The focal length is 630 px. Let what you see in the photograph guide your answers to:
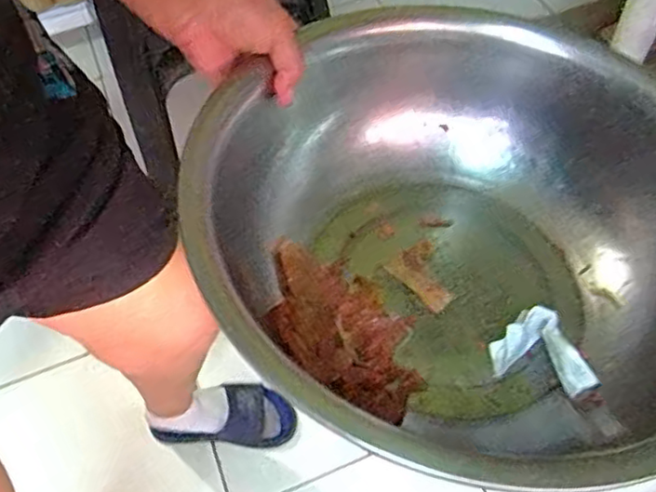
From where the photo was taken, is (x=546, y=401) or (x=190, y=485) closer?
(x=546, y=401)

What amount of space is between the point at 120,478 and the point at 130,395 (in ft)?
0.452

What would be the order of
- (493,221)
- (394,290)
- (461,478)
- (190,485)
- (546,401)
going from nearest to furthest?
(461,478) < (546,401) < (394,290) < (493,221) < (190,485)

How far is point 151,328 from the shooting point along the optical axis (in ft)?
2.114

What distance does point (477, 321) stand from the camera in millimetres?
484

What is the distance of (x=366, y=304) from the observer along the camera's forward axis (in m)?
0.479

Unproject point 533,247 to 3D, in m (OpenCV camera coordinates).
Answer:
(0.174, 0.002, 0.533)

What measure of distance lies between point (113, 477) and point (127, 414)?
0.104m

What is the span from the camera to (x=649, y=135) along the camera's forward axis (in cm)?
47.9

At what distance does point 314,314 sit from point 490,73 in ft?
0.818

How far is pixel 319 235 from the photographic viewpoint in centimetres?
51.4

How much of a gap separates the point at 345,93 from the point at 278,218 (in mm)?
122

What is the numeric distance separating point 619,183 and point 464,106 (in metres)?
0.140

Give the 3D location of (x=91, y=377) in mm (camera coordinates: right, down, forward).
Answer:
(-417, 232, 1117)

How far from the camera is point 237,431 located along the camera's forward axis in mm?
1082

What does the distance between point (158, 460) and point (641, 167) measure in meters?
0.899

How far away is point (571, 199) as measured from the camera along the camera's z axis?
522mm

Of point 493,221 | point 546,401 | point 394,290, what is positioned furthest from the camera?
point 493,221

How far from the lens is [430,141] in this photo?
55.9cm

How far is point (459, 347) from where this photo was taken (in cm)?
47.4

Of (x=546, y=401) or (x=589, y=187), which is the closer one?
(x=546, y=401)

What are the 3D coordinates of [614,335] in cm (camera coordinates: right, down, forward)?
(21.5, 6.7, 47.1)
